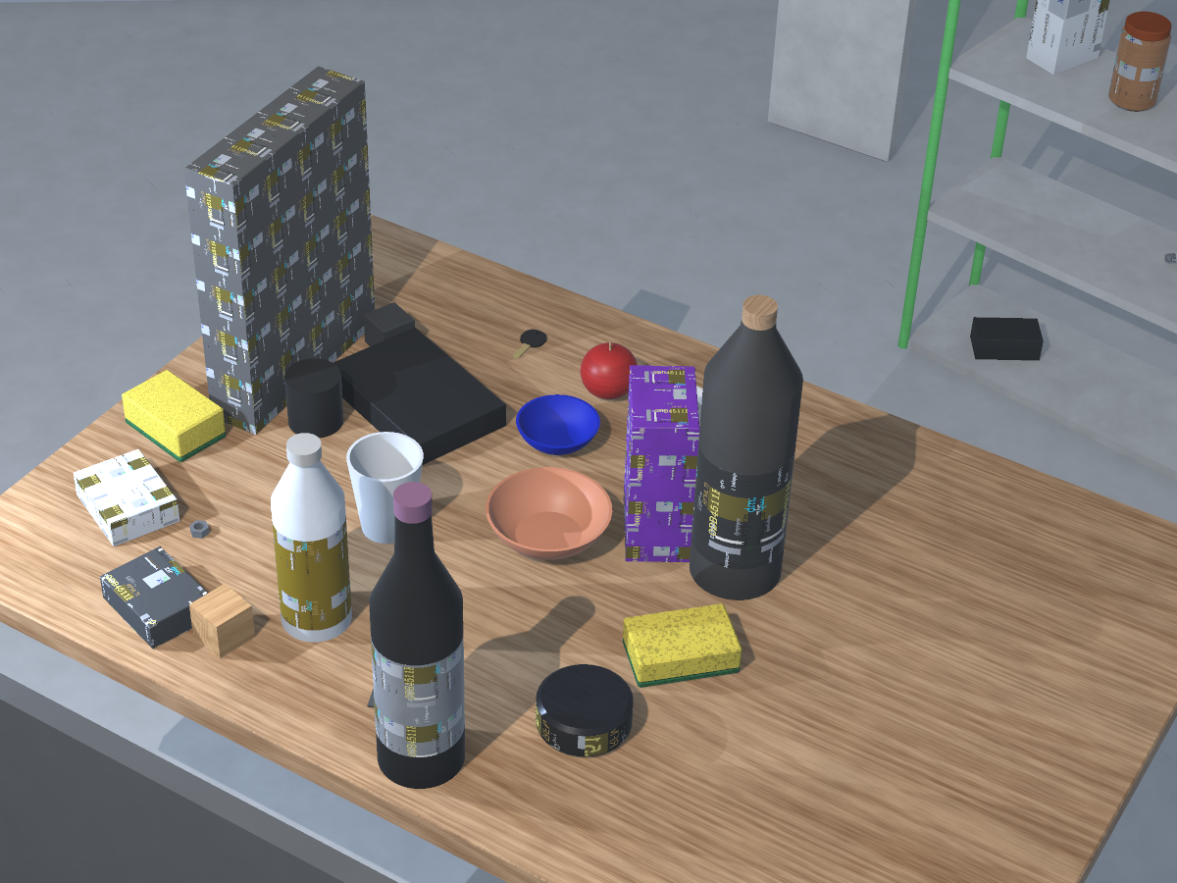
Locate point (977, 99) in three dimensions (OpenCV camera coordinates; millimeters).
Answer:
(772, -679, 4335)

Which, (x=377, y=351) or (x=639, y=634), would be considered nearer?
(x=639, y=634)

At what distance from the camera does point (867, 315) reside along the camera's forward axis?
3773 millimetres

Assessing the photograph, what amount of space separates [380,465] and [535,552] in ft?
0.592

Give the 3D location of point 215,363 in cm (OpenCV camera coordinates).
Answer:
(-37.3, -7.8, 218.2)

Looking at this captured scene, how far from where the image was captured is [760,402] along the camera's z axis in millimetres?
1900

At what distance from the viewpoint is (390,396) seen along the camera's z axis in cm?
222.1

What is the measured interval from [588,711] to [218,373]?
1.853 feet

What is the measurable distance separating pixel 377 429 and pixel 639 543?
0.324 m

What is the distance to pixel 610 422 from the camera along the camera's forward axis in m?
2.246

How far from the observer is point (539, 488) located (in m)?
2.134

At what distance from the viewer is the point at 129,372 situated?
359.7 centimetres

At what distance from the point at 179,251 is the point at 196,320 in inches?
8.21

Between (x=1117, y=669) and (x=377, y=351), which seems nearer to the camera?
(x=1117, y=669)

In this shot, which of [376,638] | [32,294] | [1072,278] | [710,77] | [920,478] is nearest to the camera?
[376,638]

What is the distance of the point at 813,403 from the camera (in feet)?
7.475

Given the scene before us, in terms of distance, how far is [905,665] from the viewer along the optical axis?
1990 millimetres
